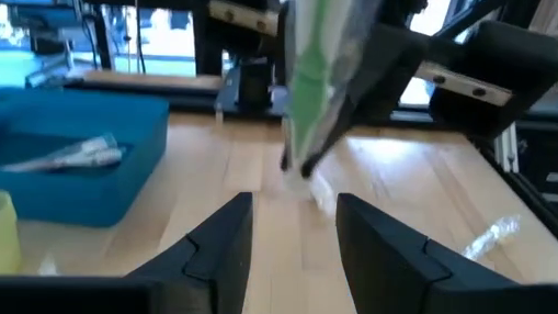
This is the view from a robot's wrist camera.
Compute the depth of the spot at pixel (157, 81) in camera coordinates.
Answer:
69.0 cm, roughly.
What distance is there between the spot at pixel (157, 81) and the spot at pixel (230, 225)?
Answer:
About 67.3 cm, straight-line.
How far off is the spot at pixel (230, 225) from whoever took this picture?
Answer:
Depth: 8.0 cm.
Estimate depth: the spot at pixel (242, 284).
Answer:
About 8.6 cm.
The spot at pixel (97, 148) or the spot at pixel (502, 306), which one's closer?
Answer:
The spot at pixel (502, 306).
Range to the spot at pixel (1, 53)?
Answer:
It's about 308.2 cm away.
For this image, is the spot at pixel (56, 127) less than 70 cm away from the camera?
Answer:
yep
